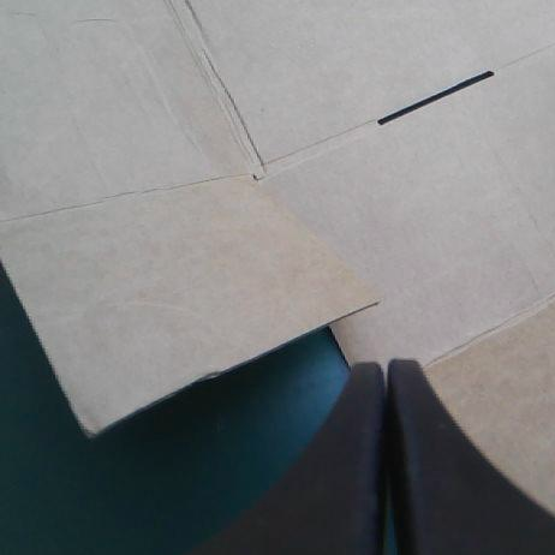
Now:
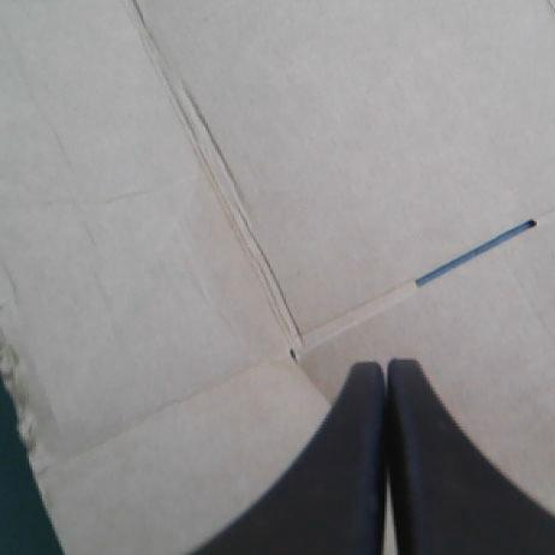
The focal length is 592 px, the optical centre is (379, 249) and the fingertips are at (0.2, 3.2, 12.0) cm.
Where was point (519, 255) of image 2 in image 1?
[478, 100]
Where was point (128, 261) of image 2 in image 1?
[92, 74]
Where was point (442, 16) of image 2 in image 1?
out of view
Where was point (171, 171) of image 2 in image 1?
[139, 8]
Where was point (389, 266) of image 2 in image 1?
[352, 106]
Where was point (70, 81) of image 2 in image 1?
out of view
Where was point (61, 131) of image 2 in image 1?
out of view
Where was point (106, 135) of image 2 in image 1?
out of view
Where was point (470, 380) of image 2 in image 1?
[430, 207]
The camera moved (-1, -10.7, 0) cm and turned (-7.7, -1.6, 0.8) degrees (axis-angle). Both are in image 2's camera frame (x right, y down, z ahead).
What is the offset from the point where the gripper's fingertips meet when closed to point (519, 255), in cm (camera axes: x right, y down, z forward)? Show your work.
Same point in image 1: (478, 100)
Lens distortion: small
With the camera's turn undone = (478, 100) rotated by (7.7, 1.6, -0.8) degrees = (497, 9)
Parallax in y = 9 - 255 = -246 px
Pixels from centre = 9 - 249 = -240 px
Depth = (focal length * move down - pixels from centre * move ahead) / parallax = (592 * (-10.7) - (-240) * 0) / (-246) = (-6334.4 - 0) / (-246) = -6334.4 / (-246) = 25.7 cm
Right of the camera = (x - centre x) * depth / focal length = (519 - 379) * 25.7 / 592 = 6.1 cm
Down from the camera = (y - centre y) * depth / focal length = (255 - 249) * 25.7 / 592 = 0.3 cm
Offset = (right, down, depth) - fingertips = (6.1, 0.3, 25.7) - (0.2, 3.2, 12.0) = (5.9, -2.9, 13.7) cm
Is that point where the fingertips would close? no
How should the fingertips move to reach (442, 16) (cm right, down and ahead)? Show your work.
Same point in image 1: out of view, so can't triangulate
Estimated depth ≈ 27.2 cm
Right of the camera = (x - centre x) * depth / focal length = (442 - 379) * 27.2 / 592 = 2.9 cm
Down from the camera = (y - centre y) * depth / focal length = (16 - 249) * 27.2 / 592 = -10.7 cm
Offset = (right, down, depth) - fingertips = (2.9, -10.7, 27.2) - (0.2, 3.2, 12.0) = (2.7, -13.9, 15.2) cm
Is that point where the fingertips would close? no
